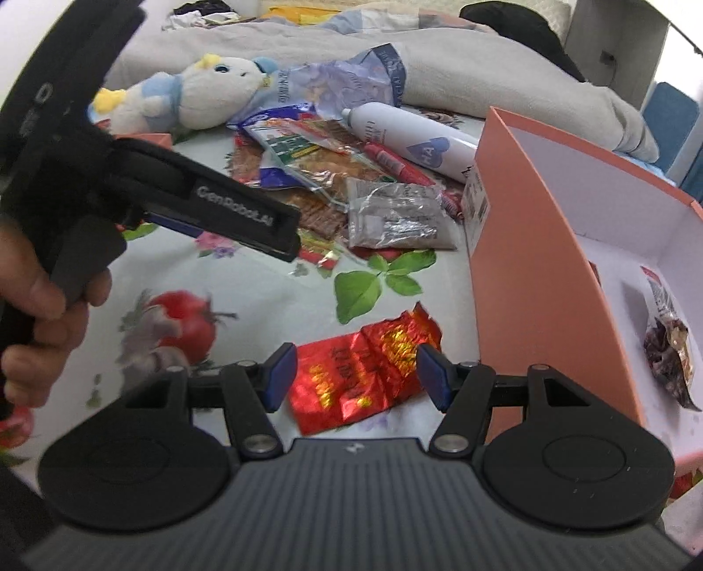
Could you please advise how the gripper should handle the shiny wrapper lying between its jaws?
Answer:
Close the jaws gently around its middle so that the wrapper and its contents aren't crushed.
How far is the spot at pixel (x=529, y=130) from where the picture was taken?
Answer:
10.4 inches
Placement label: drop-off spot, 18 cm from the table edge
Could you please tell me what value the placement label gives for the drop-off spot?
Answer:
18 cm
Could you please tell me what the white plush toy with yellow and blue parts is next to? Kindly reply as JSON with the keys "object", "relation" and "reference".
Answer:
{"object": "white plush toy", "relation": "next to", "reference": "pile of packets"}
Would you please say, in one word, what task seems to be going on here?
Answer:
Sorting
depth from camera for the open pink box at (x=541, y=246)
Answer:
5.8 inches
